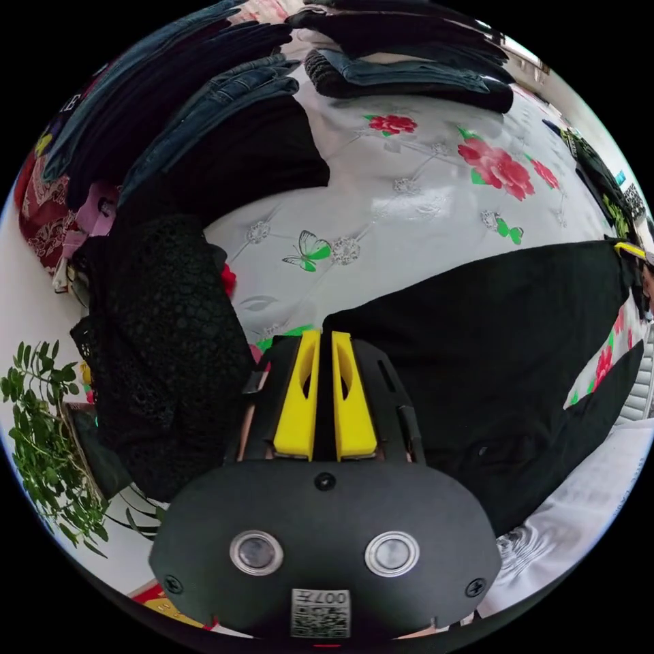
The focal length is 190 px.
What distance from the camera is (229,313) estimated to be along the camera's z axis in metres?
0.202

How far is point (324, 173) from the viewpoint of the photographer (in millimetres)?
228

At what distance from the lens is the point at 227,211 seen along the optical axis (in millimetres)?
260

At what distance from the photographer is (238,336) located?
202 mm
